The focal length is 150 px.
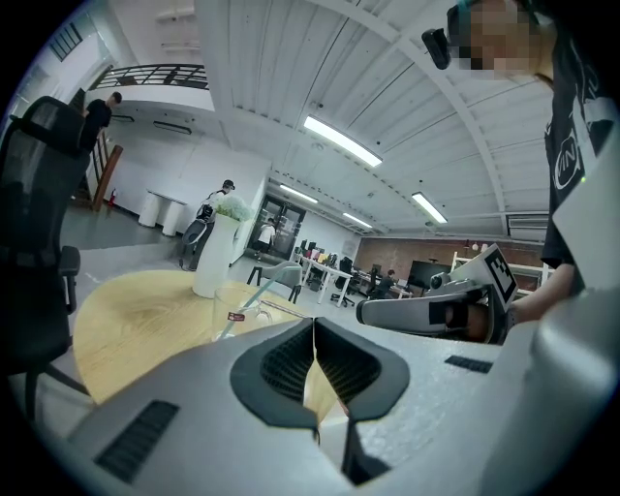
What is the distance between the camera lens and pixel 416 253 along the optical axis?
13.618ft

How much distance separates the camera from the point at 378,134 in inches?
70.47

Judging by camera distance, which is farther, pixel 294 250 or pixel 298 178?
pixel 294 250

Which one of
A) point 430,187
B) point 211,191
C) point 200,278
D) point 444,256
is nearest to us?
point 200,278

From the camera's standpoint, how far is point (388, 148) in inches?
78.20

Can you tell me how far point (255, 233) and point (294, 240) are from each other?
1348mm

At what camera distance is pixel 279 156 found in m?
3.272

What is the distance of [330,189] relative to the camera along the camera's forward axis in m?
4.191

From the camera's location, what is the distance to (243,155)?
318.2cm

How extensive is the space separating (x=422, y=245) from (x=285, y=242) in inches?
175.84

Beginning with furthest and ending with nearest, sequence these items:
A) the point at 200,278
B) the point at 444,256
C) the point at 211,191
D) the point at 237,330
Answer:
1. the point at 444,256
2. the point at 211,191
3. the point at 200,278
4. the point at 237,330

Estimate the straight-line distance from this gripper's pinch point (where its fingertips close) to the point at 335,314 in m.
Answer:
2.899

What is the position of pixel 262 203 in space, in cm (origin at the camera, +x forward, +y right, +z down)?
(466.8, -165.7, -144.4)

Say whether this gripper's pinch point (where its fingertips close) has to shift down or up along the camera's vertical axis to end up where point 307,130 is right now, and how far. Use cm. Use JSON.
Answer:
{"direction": "up", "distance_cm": 213.1}

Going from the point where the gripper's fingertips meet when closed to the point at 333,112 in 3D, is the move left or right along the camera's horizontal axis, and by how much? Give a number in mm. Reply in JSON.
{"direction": "right", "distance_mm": 316}

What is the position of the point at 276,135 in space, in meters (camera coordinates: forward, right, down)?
(2.508, -0.707, -2.270)

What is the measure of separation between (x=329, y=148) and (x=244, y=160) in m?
2.182

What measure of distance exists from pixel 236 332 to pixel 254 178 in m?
3.842

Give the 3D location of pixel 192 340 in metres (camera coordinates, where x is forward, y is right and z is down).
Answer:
(0.191, -0.211, 0.167)

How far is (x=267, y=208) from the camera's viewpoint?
185.84 inches

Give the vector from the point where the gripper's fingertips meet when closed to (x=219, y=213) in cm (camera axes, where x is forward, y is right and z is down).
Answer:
(26.5, -27.2, -14.9)

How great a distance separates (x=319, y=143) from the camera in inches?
79.89

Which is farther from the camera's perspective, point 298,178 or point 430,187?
point 298,178

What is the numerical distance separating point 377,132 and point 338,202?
3.078 metres

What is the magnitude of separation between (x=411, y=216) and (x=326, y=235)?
9.025 feet

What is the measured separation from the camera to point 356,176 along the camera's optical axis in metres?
3.105

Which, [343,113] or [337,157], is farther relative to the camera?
[337,157]
